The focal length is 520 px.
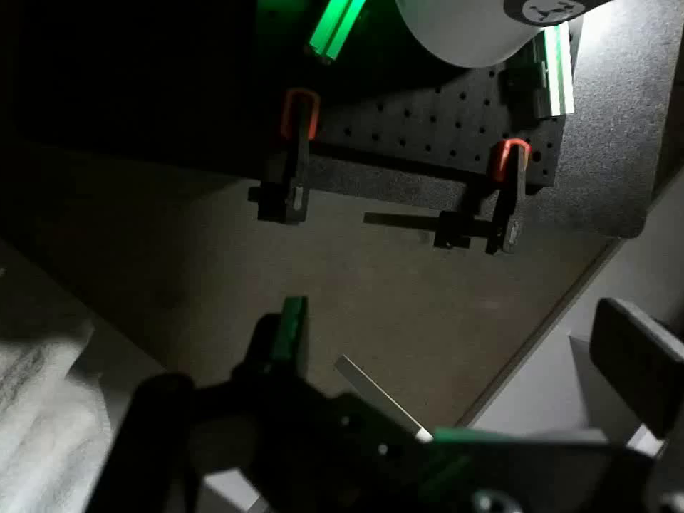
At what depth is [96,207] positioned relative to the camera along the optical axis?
1198mm

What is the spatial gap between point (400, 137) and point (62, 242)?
999 mm

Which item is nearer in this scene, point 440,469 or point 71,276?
point 440,469

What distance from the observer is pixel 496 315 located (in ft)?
5.209

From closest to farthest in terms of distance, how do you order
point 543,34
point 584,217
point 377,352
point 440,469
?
point 440,469 → point 543,34 → point 584,217 → point 377,352

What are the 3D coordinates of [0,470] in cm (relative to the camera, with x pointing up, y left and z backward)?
(-18.2, 29.0, -44.8)

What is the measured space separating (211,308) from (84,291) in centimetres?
28.9

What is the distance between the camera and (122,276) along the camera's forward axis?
1237 millimetres

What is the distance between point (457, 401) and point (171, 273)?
918mm

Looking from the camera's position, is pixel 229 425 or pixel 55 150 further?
pixel 55 150

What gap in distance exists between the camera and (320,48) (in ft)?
1.340

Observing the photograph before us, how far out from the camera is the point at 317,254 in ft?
4.547

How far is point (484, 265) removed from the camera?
155.0 cm

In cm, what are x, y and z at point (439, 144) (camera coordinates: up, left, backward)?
(10.0, -8.7, -46.8)

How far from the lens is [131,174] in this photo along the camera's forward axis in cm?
121.1

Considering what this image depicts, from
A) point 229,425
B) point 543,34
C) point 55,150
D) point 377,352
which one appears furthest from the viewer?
point 377,352

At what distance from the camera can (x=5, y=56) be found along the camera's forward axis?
43.43 inches

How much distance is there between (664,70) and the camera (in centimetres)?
55.3

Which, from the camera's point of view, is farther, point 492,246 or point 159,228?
point 159,228

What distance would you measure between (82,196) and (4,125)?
0.669 ft

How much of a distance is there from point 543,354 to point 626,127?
1.152 metres

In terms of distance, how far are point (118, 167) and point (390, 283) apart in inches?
29.59

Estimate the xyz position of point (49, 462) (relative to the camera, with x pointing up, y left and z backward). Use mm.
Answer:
(-206, 292, -526)
